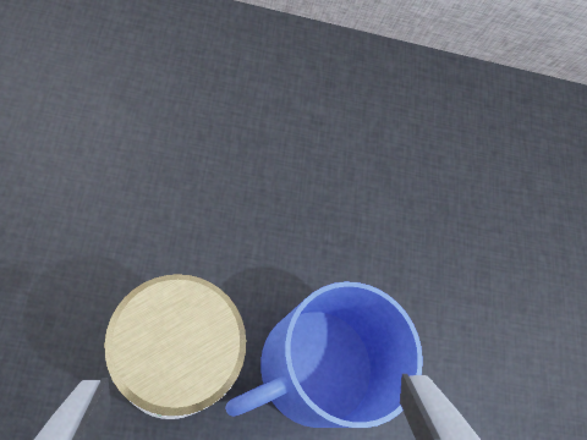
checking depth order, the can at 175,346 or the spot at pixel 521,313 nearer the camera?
Should be the can at 175,346.
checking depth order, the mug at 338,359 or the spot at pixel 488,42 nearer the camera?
Should be the mug at 338,359.
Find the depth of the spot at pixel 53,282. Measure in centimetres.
Estimated at 37.7 centimetres.
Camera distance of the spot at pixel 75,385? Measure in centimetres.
Depth: 35.6 centimetres.
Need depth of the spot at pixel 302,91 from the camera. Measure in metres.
The depth is 0.486 metres.
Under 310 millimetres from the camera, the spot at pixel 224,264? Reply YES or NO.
NO.
